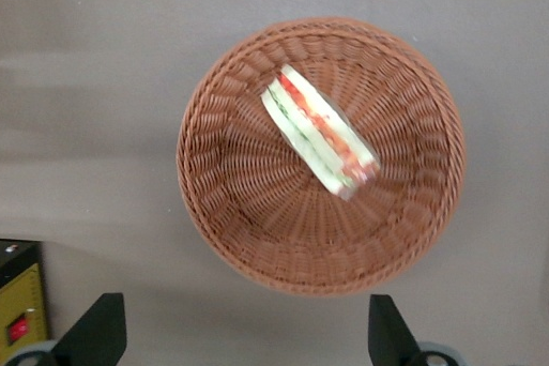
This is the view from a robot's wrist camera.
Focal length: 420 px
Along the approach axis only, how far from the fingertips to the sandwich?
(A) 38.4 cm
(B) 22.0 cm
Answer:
B
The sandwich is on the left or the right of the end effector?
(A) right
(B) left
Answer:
A
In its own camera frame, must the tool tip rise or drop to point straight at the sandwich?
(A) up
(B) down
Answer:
A
